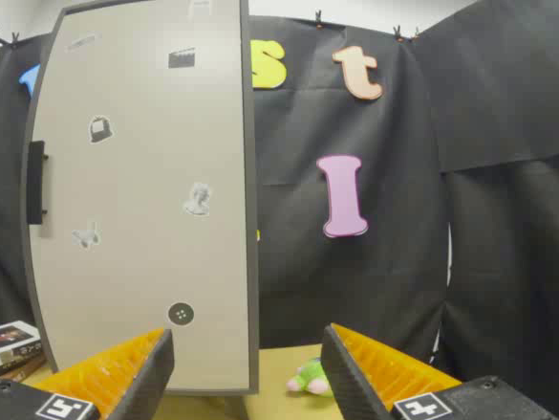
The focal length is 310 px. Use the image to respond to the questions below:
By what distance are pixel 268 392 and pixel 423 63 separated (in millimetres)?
1429

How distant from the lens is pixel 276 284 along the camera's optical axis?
0.994m

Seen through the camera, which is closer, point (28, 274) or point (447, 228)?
point (28, 274)

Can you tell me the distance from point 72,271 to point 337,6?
1.506 metres

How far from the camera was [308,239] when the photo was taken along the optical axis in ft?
3.326

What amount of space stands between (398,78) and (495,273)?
0.902 meters

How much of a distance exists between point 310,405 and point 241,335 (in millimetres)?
341

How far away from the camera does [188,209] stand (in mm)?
415

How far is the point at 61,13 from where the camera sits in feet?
1.267

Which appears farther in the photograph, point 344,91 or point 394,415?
point 344,91

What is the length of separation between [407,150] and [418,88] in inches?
12.84

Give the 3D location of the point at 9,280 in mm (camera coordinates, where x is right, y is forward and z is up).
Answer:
(-951, 744, -289)

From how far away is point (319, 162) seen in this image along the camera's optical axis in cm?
102.7

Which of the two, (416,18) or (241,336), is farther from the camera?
(416,18)

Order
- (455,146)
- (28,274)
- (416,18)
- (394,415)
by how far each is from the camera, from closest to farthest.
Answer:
(394,415) < (28,274) < (455,146) < (416,18)

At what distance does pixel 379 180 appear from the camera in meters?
1.050

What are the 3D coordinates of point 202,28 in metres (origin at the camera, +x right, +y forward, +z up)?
(-0.123, 0.432, 0.359)

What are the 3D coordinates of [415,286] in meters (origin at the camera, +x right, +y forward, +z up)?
(0.519, 1.046, -0.321)

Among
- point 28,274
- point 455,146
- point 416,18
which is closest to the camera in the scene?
point 28,274

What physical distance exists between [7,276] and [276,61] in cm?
135.8

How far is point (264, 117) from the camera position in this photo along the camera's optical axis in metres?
1.027

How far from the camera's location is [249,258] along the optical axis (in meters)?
0.433

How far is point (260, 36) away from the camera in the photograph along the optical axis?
104.3cm
